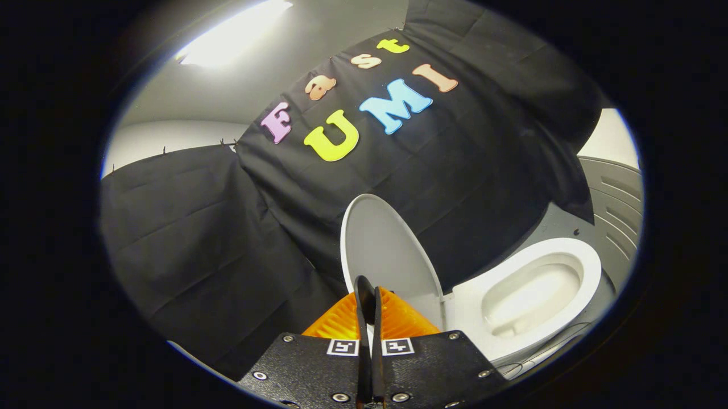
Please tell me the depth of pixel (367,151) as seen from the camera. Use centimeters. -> 93.9
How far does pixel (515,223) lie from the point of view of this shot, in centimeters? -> 86.9
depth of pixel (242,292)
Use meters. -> 0.689
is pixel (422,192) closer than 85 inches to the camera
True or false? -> True
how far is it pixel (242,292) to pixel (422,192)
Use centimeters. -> 111.0
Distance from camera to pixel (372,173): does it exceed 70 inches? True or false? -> False
